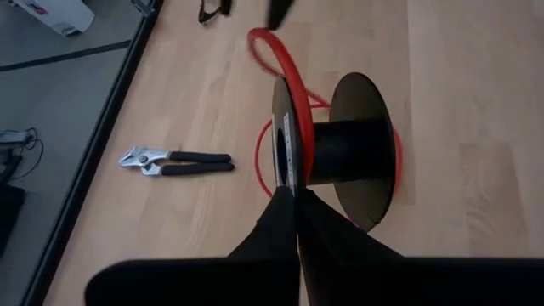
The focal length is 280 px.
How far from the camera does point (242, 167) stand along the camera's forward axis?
357 mm

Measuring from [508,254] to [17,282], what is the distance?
2.091 meters

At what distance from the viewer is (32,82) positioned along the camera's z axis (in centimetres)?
224.1

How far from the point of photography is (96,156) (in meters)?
0.452

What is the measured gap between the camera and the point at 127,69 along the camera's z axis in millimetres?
511

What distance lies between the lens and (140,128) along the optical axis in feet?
1.483

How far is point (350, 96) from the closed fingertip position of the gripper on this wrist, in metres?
0.053

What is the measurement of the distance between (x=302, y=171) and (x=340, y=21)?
37.2 cm

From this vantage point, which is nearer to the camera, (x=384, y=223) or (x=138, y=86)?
(x=384, y=223)

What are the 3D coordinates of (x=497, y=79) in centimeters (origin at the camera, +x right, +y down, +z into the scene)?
(24.0, -8.1, 29.1)

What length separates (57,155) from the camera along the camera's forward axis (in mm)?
1770

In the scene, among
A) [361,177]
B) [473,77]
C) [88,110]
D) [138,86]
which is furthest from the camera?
[88,110]

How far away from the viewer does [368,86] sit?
10.6 cm

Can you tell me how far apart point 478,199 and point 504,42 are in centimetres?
18.7

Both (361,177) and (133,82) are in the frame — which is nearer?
(361,177)

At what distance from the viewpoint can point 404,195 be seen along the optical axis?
0.278 m

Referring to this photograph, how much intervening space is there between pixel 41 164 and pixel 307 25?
2110 mm

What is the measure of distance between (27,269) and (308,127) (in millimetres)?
2034

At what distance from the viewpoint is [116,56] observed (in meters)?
1.980

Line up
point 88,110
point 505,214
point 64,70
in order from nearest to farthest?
point 505,214 → point 88,110 → point 64,70

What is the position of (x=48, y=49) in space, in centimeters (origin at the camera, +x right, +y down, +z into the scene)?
(-195.9, -92.1, 237.2)

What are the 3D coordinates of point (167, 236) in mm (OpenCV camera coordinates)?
(-136, 105, 353)

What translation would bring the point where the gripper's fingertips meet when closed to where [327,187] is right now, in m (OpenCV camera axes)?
(0.050, 0.017, 0.199)

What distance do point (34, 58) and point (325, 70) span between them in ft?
10.051

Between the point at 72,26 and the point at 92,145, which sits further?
the point at 72,26

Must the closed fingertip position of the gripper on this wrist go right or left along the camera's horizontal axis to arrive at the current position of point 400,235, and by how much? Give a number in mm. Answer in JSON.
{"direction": "right", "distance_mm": 113}

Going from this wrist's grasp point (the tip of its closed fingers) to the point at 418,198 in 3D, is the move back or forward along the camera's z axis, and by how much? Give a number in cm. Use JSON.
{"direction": "forward", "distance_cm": 16.3}
